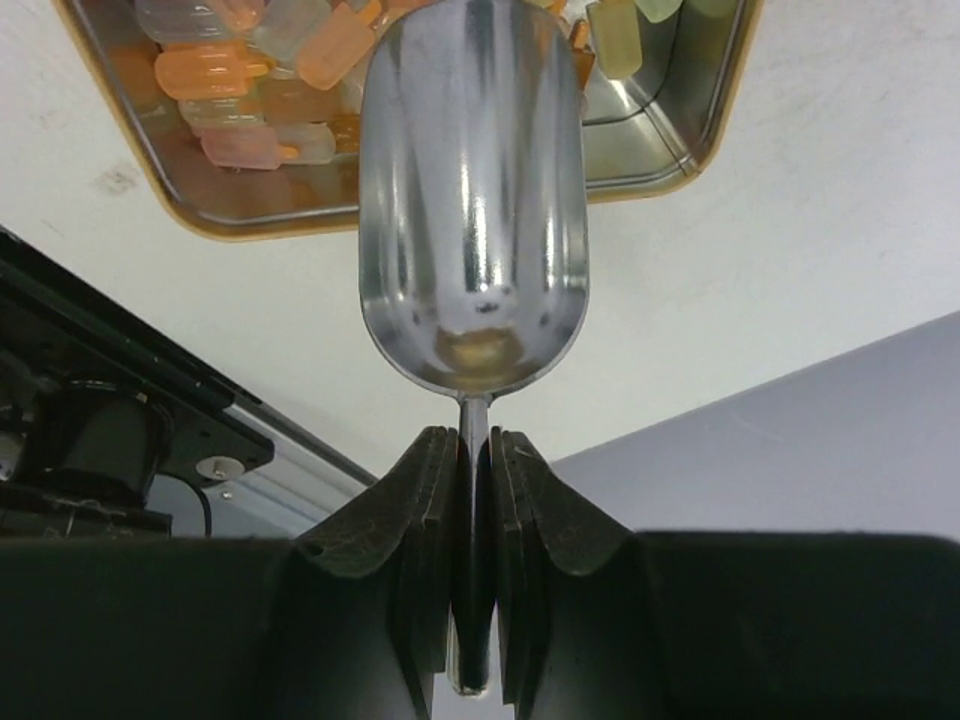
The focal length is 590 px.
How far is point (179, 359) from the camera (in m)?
0.32
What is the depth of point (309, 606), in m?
0.03
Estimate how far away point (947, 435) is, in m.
0.37
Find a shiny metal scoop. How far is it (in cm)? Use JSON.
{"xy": [471, 153], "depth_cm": 12.0}
